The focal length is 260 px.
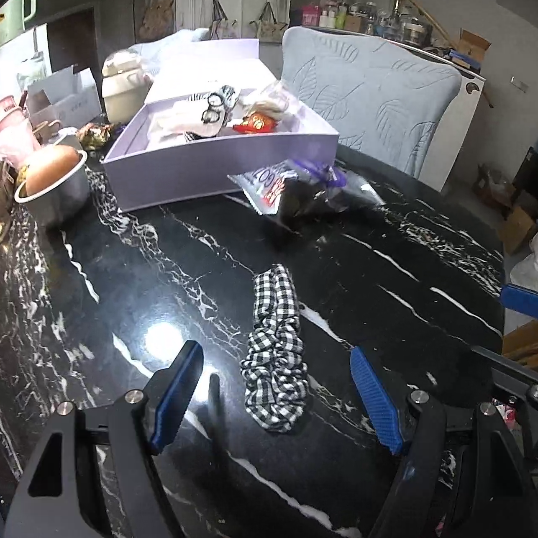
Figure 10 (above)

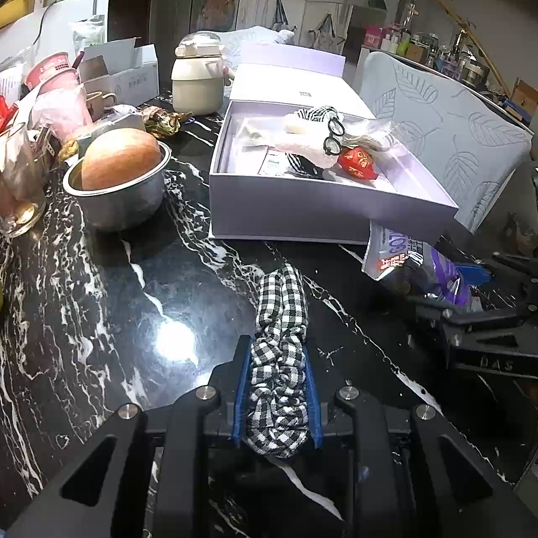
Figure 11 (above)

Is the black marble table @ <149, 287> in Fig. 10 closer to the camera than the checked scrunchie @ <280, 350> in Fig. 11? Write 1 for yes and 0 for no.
0
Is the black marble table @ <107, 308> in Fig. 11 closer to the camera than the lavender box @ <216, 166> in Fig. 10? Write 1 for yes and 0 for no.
1
